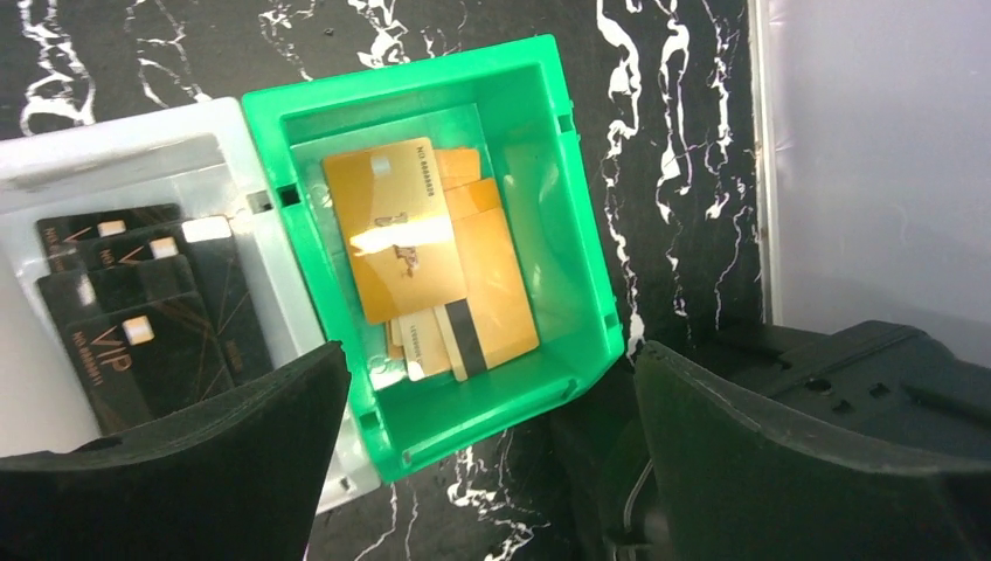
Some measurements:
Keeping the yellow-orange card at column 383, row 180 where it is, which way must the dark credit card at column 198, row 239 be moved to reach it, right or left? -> Right.
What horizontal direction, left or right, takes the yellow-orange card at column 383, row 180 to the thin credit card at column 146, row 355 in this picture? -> Left.
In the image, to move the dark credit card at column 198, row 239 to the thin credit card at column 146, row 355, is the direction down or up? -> Down.
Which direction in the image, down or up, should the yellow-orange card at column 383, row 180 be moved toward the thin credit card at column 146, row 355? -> Down.
